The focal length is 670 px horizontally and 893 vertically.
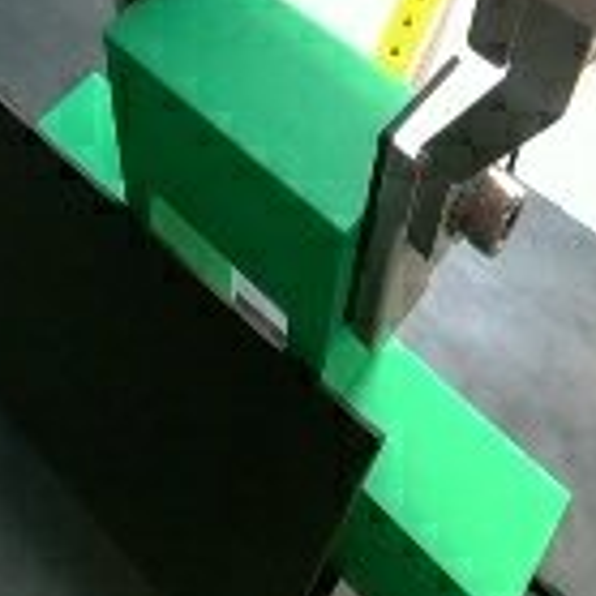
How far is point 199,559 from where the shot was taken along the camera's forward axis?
0.464ft

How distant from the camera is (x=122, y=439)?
14.8 centimetres

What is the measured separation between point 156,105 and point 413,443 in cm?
8.3

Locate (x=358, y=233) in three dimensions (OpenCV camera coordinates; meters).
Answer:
(0.010, -0.008, 0.118)

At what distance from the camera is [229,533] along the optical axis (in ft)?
0.46

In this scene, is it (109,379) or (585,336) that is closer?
(109,379)

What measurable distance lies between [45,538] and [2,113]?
81 mm

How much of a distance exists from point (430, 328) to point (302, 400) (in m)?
0.28

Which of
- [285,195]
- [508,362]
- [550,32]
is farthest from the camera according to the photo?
[508,362]

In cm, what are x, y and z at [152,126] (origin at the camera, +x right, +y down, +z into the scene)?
(-3.0, -2.6, 13.6)

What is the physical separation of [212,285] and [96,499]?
0.152 feet

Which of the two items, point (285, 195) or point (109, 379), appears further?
point (109, 379)

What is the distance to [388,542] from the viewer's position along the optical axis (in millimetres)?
156

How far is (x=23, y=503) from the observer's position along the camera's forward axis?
13.7cm

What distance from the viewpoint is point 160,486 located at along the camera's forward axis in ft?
0.47

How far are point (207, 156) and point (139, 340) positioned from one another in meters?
0.04

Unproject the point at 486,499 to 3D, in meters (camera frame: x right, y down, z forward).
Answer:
(0.042, 0.034, 0.156)

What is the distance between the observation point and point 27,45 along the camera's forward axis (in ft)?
1.58

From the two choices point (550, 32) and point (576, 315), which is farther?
point (576, 315)

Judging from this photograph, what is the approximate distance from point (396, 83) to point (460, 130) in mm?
30

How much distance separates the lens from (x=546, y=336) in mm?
412

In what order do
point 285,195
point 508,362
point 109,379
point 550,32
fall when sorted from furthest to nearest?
1. point 508,362
2. point 109,379
3. point 285,195
4. point 550,32

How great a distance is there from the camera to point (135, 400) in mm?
148
